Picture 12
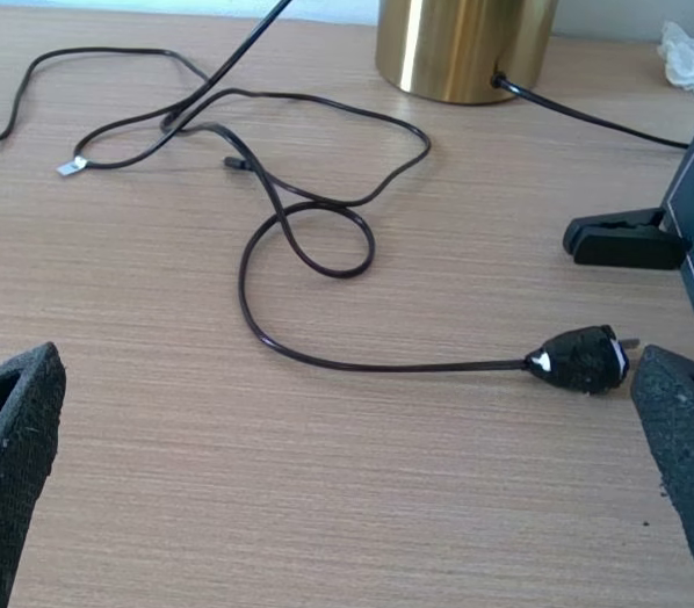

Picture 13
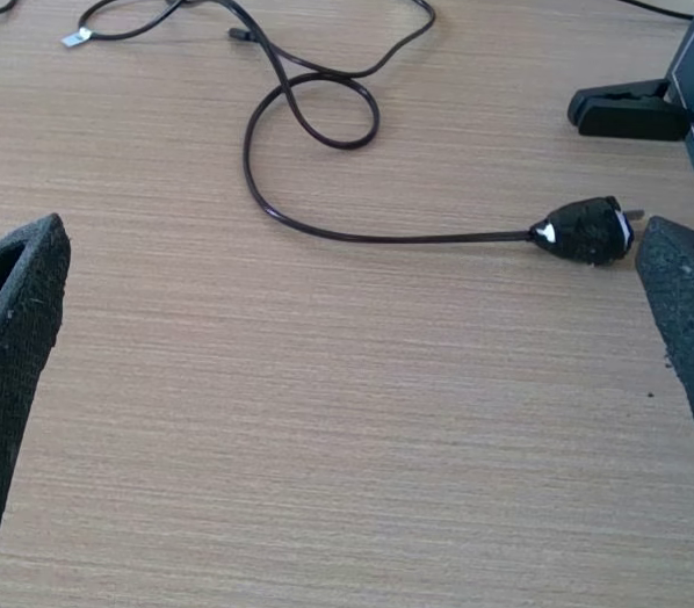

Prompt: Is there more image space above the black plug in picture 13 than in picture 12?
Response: no

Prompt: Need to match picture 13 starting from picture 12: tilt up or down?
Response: down

